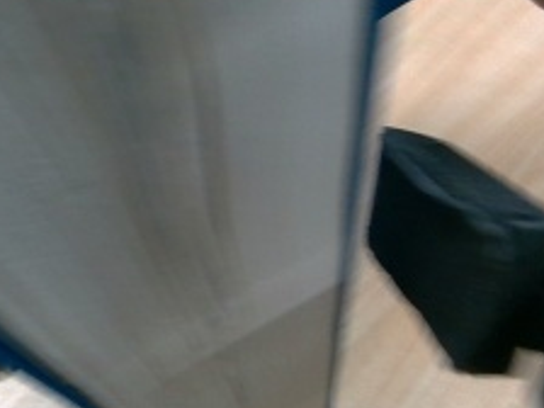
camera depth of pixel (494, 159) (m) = 0.254
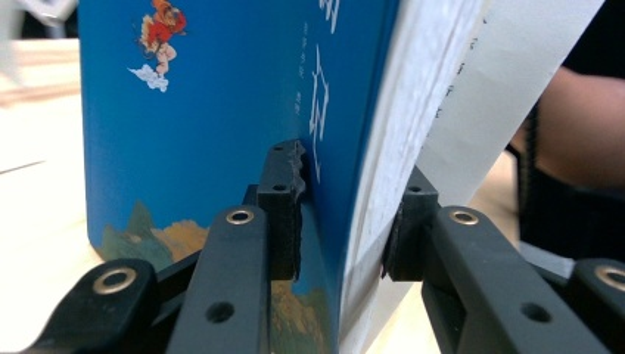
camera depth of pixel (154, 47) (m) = 0.131
